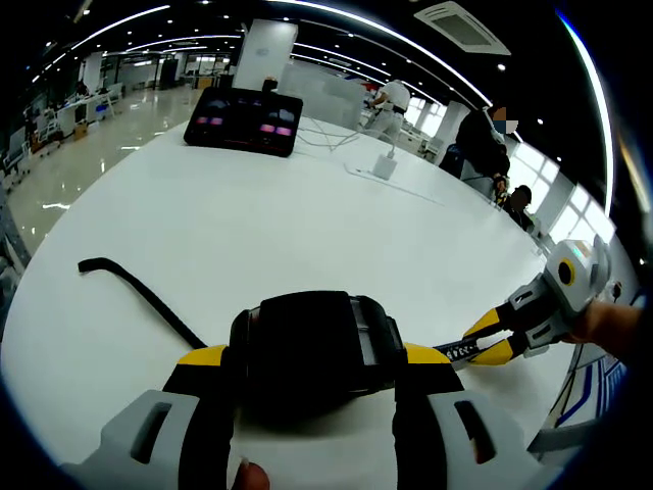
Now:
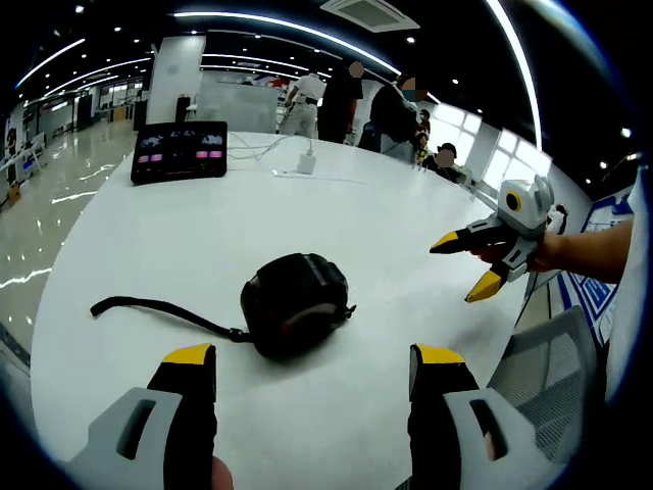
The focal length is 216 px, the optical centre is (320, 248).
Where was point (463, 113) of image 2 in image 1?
[543, 158]
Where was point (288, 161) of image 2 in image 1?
[364, 159]
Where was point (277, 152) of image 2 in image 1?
[353, 147]
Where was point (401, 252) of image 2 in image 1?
[468, 301]
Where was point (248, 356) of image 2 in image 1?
hidden
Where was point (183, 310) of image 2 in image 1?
[166, 305]
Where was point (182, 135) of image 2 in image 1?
[250, 103]
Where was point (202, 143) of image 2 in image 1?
[270, 116]
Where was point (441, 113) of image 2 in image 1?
[522, 153]
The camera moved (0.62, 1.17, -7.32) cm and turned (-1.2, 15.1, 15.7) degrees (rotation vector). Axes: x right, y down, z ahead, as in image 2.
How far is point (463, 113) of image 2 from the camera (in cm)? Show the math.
Same point in image 1: (543, 158)
Lens distortion: too large to triangulate
Depth by eye: about 375.1 cm
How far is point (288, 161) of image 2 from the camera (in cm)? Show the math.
Same point in image 1: (364, 159)
Lens distortion: small
Without the rotation = (364, 159) rotated by (1.2, -15.1, -15.7) degrees = (281, 153)
Shift in y = 153 - 161 = -8 px, too small to triangulate
Depth by eye: about 63.1 cm
